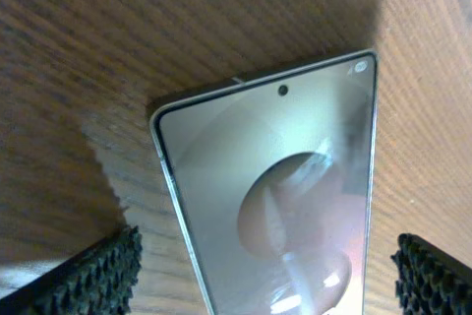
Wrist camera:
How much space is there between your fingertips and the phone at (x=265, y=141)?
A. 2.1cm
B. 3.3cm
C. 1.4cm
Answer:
B
